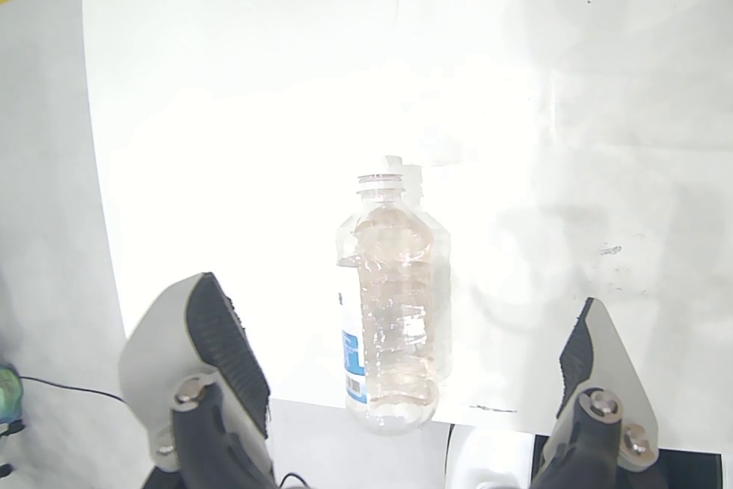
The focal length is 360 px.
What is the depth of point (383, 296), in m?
0.23
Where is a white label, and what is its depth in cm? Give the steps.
Position in the image: (350, 296)
Edge pixels: (348, 267), (356, 401)
Span in the image = √((356 - 348)² + (401 - 267)²) = 134 px
Physical span ≈ 8.9 cm
Distance from the camera = focal length × physical span / span in the image = 360 × 8.9 / 134 = 23.9 cm
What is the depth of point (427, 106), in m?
0.24
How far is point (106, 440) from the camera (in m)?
1.29
